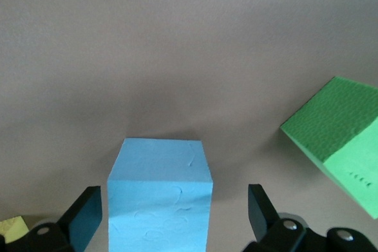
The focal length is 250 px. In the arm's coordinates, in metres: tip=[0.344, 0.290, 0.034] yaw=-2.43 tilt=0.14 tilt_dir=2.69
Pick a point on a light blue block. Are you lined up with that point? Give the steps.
Light blue block: at (159, 193)
Where the gripper would land: (175, 189)
Gap right in the image ≈ -0.009 m
Gap up in the image ≈ 0.010 m
Image right, in the arm's axes = (cos(yaw), sin(yaw)) = (cos(-2.43), sin(-2.43)) = (-0.757, -0.653)
Image up, in the arm's axes = (-sin(yaw), cos(yaw)) = (0.653, -0.757)
Move = gap right · image right + gap up · image up = -0.009 · (-0.757, -0.653) + 0.010 · (0.653, -0.757) = (0.013, -0.002) m
Target = tip + move = (0.344, 0.290) + (0.013, -0.002) = (0.357, 0.288) m
Distance to move = √(0.013² + (-0.002)²) = 0.013 m
Lined up (within 0.02 m)? 0.013 < 0.02, so yes
